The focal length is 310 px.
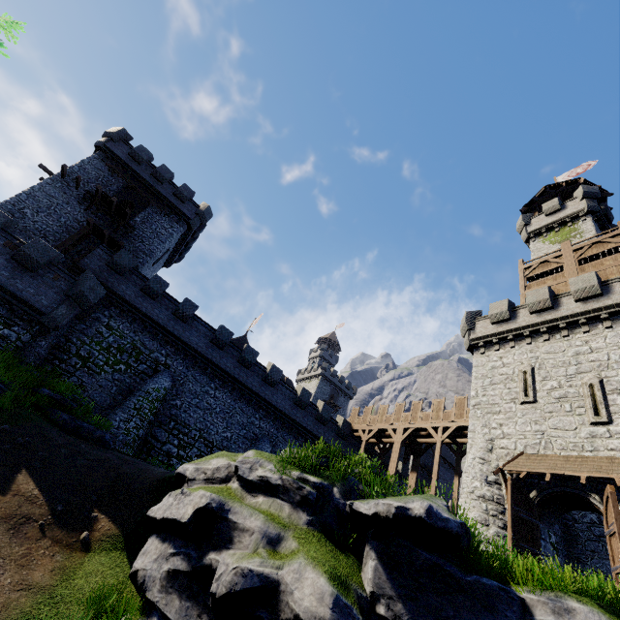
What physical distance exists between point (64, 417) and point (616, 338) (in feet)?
96.5

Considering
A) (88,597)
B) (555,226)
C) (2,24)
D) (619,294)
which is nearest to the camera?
(2,24)

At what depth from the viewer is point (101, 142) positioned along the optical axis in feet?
93.8

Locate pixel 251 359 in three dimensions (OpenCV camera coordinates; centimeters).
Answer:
(-535, 456, 2831)

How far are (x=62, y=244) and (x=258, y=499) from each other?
24.5 meters

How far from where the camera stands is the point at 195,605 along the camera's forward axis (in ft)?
24.4

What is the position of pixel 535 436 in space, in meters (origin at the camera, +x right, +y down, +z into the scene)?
(12.10, 6.79, 16.66)

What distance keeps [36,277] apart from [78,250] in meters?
7.28

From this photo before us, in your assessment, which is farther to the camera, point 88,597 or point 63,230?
point 63,230

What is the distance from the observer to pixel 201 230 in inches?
1366

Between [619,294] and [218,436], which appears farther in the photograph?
[218,436]

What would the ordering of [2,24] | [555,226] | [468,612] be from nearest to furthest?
1. [2,24]
2. [468,612]
3. [555,226]

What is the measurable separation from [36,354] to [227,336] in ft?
41.8

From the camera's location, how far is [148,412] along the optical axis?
71.6ft

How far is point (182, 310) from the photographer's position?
25938mm

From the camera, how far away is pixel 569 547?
18703mm

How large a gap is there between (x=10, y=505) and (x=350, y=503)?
10608mm

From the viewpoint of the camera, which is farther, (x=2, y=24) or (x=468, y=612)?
(x=468, y=612)

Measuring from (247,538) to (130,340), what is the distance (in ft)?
66.8

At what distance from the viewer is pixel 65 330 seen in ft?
70.2

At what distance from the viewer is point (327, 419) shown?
31.4m

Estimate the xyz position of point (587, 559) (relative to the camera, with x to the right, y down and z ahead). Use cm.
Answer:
(1606, 1443, 1794)

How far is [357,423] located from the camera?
32.3m
